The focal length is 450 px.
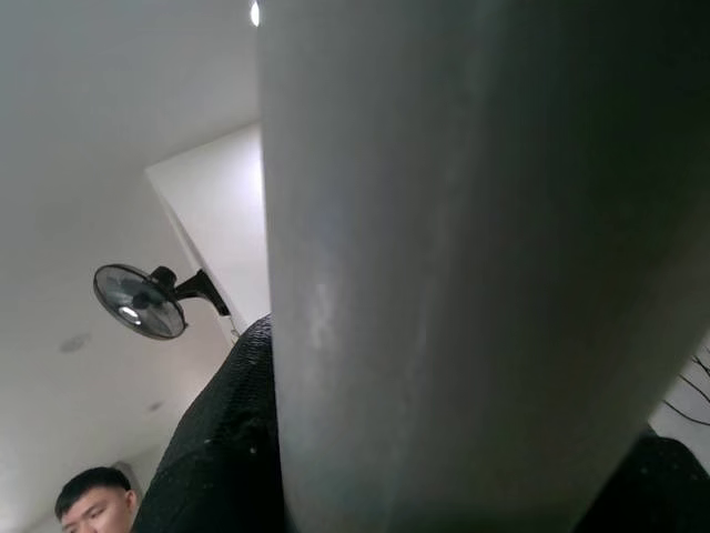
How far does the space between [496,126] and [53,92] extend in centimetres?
93.5

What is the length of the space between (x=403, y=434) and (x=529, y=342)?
20 millimetres

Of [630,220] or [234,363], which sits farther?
[234,363]

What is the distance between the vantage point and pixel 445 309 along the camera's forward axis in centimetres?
4.8

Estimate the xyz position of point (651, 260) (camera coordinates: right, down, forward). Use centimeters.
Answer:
(3.1, -0.1, 4.8)

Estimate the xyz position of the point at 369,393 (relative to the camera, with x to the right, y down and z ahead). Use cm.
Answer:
(0.2, 1.6, 5.6)

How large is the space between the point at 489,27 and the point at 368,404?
43mm

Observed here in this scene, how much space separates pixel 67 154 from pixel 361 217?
3.048 feet

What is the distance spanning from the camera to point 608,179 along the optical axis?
42mm

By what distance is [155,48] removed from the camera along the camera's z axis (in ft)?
2.549

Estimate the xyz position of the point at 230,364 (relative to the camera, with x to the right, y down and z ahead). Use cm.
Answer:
(-1.9, 1.5, 6.9)

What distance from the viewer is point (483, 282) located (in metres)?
0.046

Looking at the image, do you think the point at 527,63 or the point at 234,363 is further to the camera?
the point at 234,363

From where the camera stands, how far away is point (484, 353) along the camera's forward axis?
5.0 centimetres

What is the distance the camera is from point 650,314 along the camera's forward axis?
0.169ft

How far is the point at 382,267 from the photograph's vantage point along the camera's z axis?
0.159ft

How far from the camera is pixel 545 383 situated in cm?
5.3

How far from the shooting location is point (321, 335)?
5.8cm

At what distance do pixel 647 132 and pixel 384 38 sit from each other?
2.6 cm
